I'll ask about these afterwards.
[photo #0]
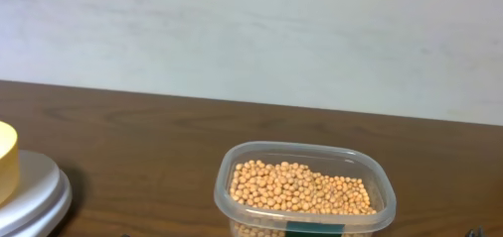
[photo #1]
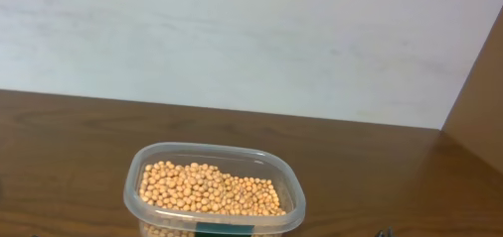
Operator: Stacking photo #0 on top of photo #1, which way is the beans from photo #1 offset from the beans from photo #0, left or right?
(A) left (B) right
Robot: A
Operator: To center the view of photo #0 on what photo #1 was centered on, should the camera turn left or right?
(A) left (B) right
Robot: B
